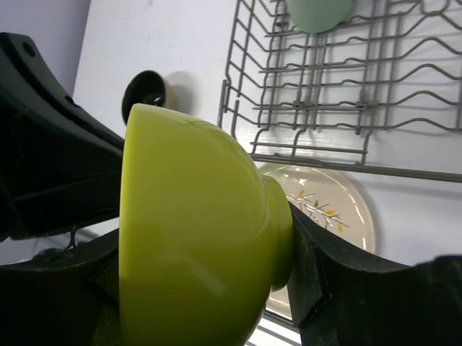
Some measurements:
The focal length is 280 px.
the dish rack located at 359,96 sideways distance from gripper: Right by 6.4 in
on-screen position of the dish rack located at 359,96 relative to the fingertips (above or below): Above
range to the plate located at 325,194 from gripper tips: 10.0 in
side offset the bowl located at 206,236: Left by 0.1 in
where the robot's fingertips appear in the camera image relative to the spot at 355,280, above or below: Above
